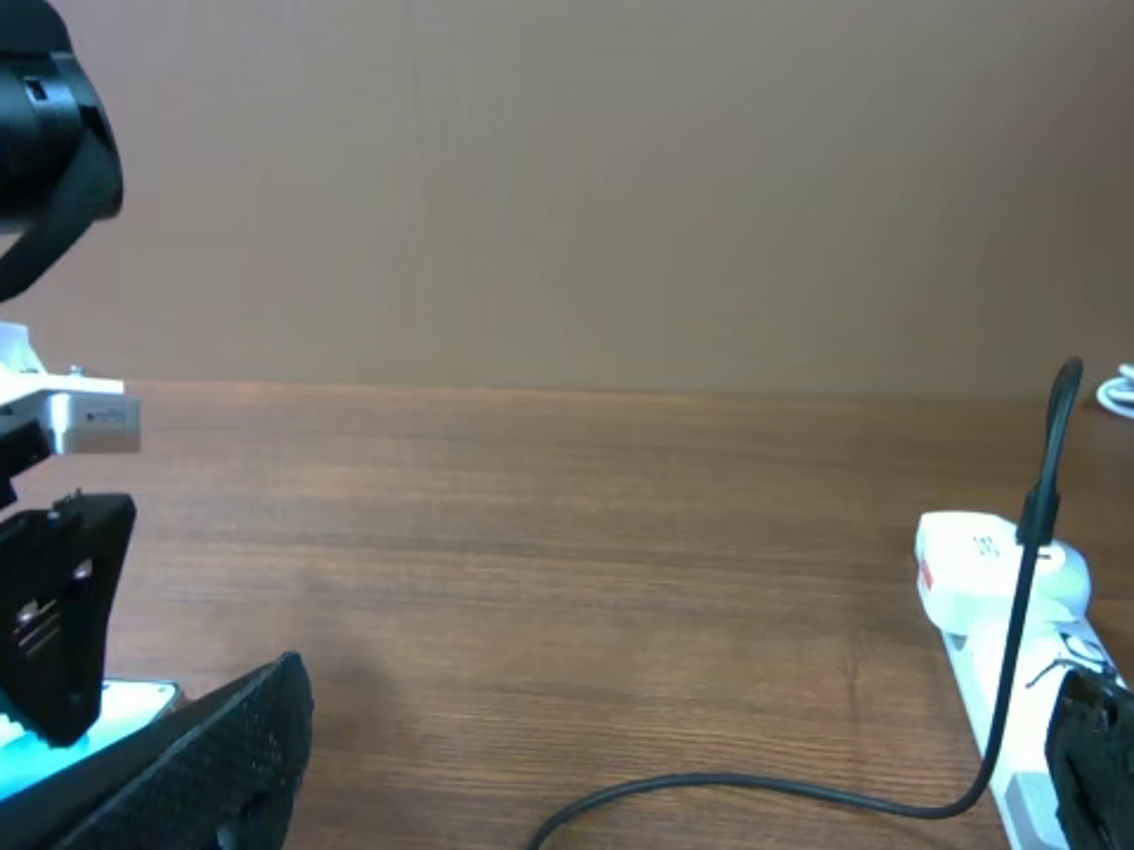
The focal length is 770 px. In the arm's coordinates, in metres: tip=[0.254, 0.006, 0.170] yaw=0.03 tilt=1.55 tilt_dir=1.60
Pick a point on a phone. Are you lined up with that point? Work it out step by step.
Phone: at (5, 759)
Spot straight below the gripper: below the picture
Gap right in the picture: about -0.259 m
Gap up in the picture: about 0.137 m
Picture right, in the arm's axes = (cos(yaw), sin(yaw)) = (cos(0.03), sin(0.03)) = (1.000, 0.030)
Picture up, in the arm's axes = (-sin(yaw), cos(yaw)) = (-0.030, 1.000)
Move = gap right * picture right + gap up * picture up = -0.259 * (1.000, 0.030) + 0.137 * (-0.030, 1.000) = (-0.263, 0.129) m
Goal = tip + move = (0.254, 0.006) + (-0.263, 0.129) = (-0.009, 0.135) m
Distance to move = sqrt((-0.263)^2 + 0.129^2) = 0.293 m
Lined up (within 0.02 m)? 0.293 >= 0.02, so no
